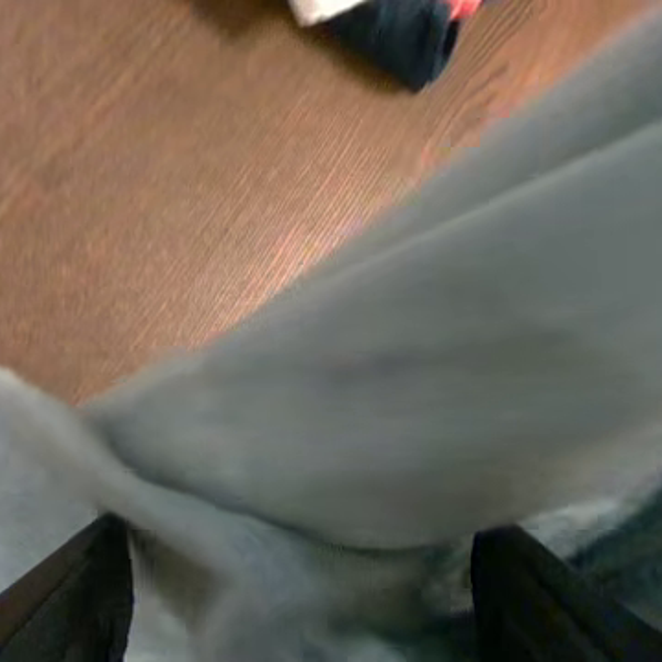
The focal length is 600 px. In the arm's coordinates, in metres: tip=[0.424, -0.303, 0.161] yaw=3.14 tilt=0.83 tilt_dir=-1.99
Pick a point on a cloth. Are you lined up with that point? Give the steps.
Cloth: at (591, 333)
Where the gripper would land if lowered vertically: (298, 543)
Gap right in the image ≈ 0.017 m
Gap up in the image ≈ 0.025 m
Image right, in the arm's axes = (cos(yaw), sin(yaw)) = (cos(3.14), sin(3.14)) = (-1.000, 0.002)
Image up, in the arm's axes = (-sin(yaw), cos(yaw)) = (-0.002, -1.000)
Move = gap right * image right + gap up * image up = 0.017 * (-1.000, 0.002) + 0.025 * (-0.002, -1.000) = (-0.017, -0.025) m
Goal = tip + move = (0.424, -0.303) + (-0.017, -0.025) = (0.407, -0.328) m
Distance to move = sqrt((-0.017)^2 + (-0.025)^2) = 0.030 m
Lined up (within 0.02 m)? 0.030 >= 0.02, so no
